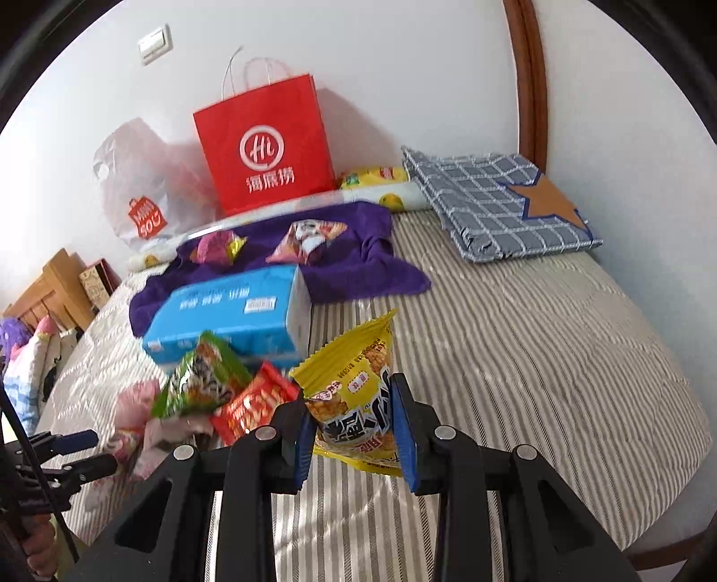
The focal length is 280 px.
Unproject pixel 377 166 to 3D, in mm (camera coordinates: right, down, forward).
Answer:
(53, -317, 545)

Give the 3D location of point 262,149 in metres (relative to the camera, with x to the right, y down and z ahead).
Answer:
(-0.162, -0.288, 0.411)

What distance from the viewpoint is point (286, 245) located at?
0.337m

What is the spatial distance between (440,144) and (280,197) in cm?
36.6

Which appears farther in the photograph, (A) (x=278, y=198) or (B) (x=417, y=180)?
(A) (x=278, y=198)

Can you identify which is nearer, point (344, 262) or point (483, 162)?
point (344, 262)

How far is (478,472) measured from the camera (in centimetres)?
5.8

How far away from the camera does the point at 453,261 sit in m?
0.321

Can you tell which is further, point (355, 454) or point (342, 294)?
point (342, 294)

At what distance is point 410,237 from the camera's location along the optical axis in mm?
382

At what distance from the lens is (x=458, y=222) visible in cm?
31.8

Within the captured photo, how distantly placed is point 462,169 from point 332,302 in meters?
0.374

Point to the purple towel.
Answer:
[350,264]

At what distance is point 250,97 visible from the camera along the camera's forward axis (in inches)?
13.35

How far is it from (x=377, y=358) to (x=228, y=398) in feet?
0.452

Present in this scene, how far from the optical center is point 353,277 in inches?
10.80

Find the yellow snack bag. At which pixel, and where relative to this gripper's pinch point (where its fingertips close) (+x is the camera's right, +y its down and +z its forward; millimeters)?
(359, 394), offset (1, -6, -30)

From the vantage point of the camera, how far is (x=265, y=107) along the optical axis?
0.356m

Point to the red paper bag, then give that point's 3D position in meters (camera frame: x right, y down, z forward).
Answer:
[269,143], at (-0.148, -0.294, 0.405)

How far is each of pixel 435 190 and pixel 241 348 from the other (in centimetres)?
32.6
